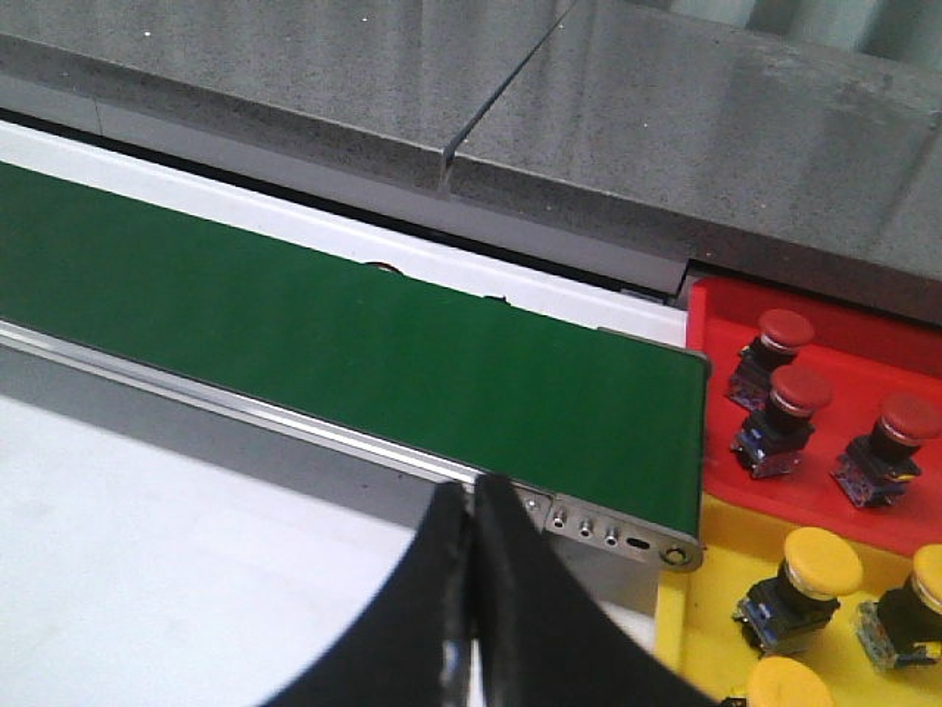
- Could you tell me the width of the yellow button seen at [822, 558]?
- 1.4 in
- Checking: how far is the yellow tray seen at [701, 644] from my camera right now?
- 15.9 in
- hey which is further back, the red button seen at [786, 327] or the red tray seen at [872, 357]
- the red tray
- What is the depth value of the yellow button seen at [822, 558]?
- 14.2 in
